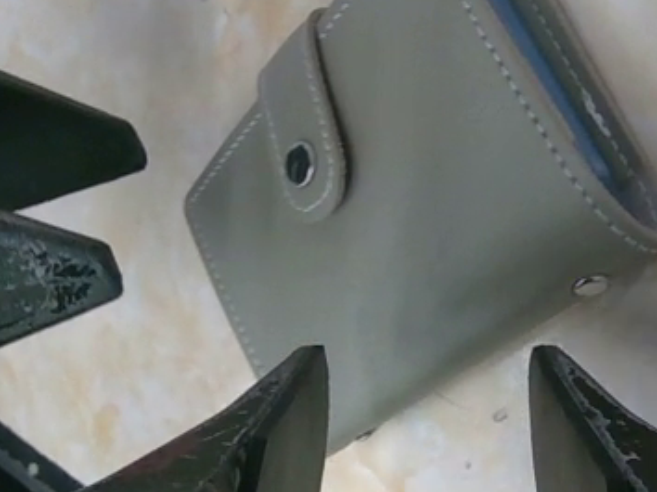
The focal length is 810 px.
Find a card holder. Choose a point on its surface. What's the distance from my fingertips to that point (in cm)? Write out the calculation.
Where the fingertips would meet: at (428, 363), depth ≈ 14.9 cm
Card holder: at (424, 199), depth ≈ 15.3 cm
Forward = object depth − fingertip depth = 15.3 − 14.9 = 0.4 cm
Right of the fingertips ≈ -0.1 cm
Down from the fingertips ≈ -3.1 cm
Distance = √(forward² + right² + down²) = √(0.4² + (-0.1)² + (-3.1)²) = 3.1 cm
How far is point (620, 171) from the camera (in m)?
0.141
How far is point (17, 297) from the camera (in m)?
0.152
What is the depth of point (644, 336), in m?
0.149
